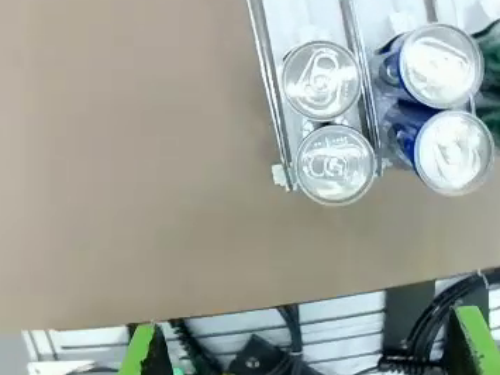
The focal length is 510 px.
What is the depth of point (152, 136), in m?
0.455
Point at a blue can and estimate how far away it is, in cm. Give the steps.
Location: (445, 145)
Endpoints: (430, 188), (442, 110)
Size in pixels = √((442 - 430)² + (188 - 110)²) = 79 px
Real size ≈ 4.8 cm
Distance from the camera = focal length · real size / size in pixels = 510 · 4.8 / 79 = 31.0 cm
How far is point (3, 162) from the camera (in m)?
0.471
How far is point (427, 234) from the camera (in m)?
0.456
